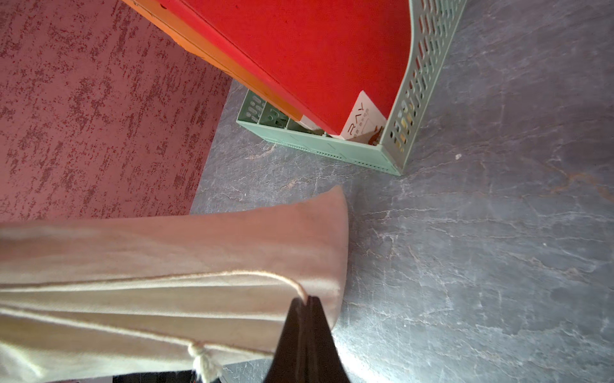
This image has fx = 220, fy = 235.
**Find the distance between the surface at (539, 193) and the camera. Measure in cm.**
21.5

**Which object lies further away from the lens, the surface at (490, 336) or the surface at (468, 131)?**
surface at (468, 131)

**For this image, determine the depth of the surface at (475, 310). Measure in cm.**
22.2

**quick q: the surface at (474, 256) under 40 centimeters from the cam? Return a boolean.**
true

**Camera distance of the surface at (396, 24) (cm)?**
26.4

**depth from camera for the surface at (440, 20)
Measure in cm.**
26.6

